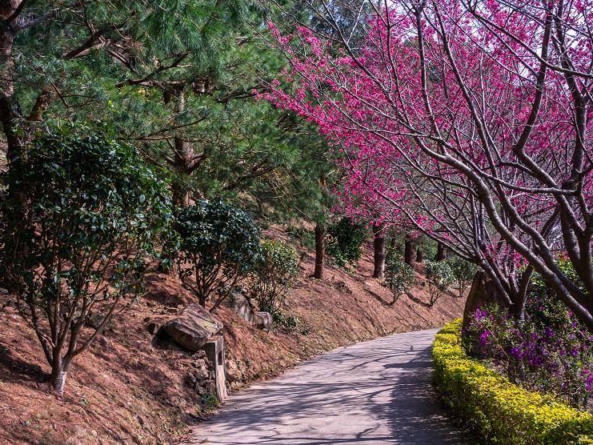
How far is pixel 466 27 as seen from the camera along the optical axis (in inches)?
247

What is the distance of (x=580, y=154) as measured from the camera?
5006mm

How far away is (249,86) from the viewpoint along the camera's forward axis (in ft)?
32.9

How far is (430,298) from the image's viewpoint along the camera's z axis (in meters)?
23.3

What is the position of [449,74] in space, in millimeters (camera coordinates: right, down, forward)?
(2214, -2137, 7508)

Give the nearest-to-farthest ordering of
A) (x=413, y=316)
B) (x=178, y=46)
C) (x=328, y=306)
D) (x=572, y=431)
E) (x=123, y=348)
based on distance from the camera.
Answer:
(x=572, y=431)
(x=178, y=46)
(x=123, y=348)
(x=328, y=306)
(x=413, y=316)

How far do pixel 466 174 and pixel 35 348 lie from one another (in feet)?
16.1

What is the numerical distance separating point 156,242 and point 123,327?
5.98ft

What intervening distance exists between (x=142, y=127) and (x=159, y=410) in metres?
3.80

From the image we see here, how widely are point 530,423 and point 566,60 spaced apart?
10.4ft

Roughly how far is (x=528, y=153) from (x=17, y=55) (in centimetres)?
668

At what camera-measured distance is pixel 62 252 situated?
4.95 meters

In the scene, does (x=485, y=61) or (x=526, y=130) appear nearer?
(x=526, y=130)

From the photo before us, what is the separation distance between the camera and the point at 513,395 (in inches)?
204

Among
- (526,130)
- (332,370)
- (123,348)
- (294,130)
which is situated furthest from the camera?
(294,130)

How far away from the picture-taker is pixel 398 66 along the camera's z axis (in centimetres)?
771

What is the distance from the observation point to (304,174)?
36.8 ft

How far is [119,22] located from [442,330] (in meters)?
9.06

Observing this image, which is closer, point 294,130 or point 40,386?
point 40,386

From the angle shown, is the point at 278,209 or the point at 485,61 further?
the point at 278,209

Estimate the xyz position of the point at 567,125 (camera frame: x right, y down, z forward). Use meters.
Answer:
(3.50, -1.25, 6.61)

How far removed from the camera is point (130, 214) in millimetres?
5197

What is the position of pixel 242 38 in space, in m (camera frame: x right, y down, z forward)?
(-1.07, -3.67, 10.53)
